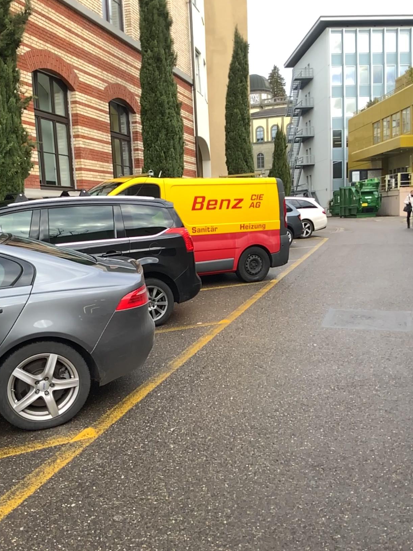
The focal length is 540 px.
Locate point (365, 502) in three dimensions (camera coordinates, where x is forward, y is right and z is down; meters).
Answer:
(2.70, 0.81, 1.15)

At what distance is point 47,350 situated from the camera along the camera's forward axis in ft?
12.1

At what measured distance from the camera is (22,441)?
3.53 metres

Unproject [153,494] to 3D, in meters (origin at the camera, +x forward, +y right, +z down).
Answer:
(2.85, -0.28, 1.17)

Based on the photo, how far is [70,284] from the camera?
3929 millimetres

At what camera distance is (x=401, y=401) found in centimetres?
394

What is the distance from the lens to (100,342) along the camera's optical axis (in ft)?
12.7

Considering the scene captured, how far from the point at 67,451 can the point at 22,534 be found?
2.76ft

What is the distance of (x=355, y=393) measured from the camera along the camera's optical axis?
4.14 meters

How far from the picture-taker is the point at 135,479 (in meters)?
3.01

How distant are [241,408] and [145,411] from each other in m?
0.71

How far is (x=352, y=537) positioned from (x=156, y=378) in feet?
8.26

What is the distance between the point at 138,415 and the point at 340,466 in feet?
4.97

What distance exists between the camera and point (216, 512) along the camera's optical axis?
2663mm

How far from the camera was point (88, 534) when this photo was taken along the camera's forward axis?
2532mm

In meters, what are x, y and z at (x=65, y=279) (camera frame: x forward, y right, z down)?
(4.05, -1.06, 0.03)
